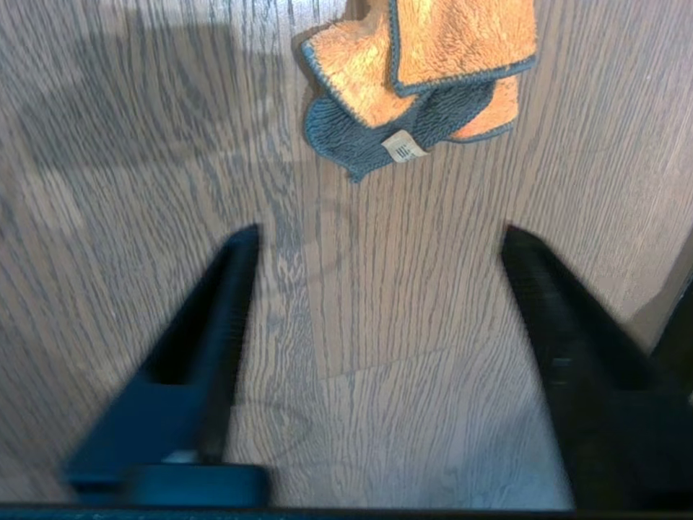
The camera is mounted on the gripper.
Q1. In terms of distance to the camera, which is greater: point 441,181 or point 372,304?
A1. point 372,304

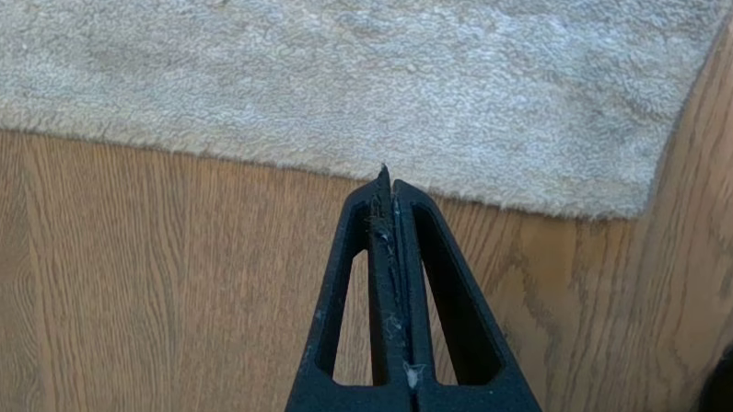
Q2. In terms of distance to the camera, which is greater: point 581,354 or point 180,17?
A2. point 581,354

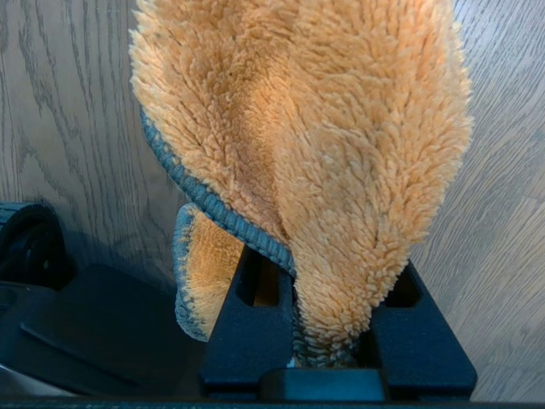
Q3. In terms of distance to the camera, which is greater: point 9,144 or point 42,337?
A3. point 9,144

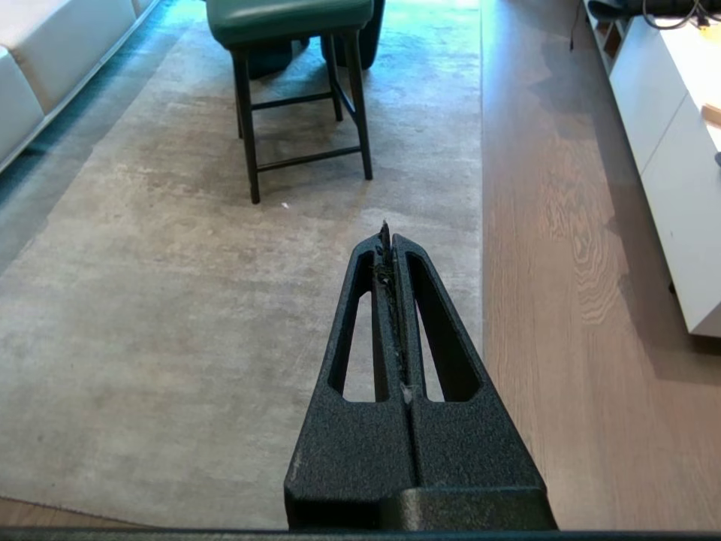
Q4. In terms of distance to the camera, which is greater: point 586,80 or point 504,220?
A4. point 586,80

